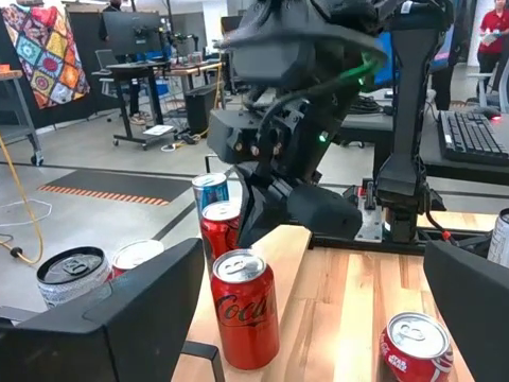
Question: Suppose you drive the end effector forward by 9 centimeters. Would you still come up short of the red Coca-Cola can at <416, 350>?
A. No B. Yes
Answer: B.

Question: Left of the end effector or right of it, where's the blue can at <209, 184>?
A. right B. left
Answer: B.

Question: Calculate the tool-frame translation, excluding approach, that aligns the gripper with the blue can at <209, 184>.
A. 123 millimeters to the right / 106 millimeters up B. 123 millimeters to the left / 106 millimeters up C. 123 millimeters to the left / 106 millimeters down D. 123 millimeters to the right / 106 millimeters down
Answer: C.

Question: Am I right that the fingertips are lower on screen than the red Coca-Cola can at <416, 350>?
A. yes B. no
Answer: B.

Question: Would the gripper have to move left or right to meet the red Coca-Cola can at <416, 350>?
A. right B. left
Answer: A.

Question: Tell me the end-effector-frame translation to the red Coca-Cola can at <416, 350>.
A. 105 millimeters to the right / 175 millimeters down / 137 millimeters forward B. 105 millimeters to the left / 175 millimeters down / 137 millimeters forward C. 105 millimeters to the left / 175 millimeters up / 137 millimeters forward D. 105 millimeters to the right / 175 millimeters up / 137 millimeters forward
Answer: A.

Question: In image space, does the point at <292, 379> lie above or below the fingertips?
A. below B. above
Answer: A.

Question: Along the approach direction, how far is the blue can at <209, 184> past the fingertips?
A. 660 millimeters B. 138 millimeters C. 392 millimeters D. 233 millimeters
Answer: C.

